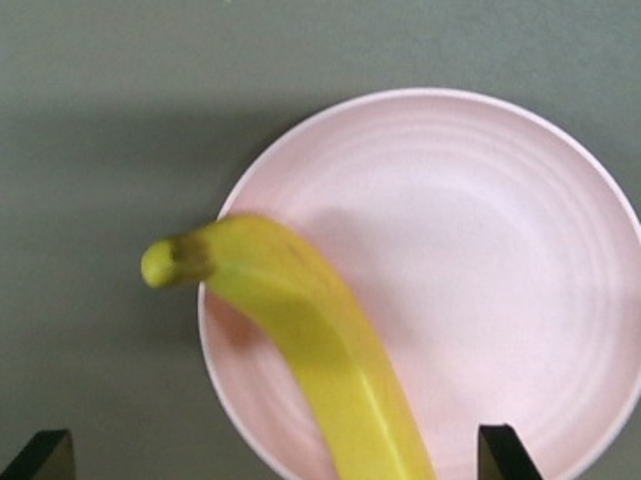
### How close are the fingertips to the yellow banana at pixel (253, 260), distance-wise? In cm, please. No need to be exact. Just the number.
11

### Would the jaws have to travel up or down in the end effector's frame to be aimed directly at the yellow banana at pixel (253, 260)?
up

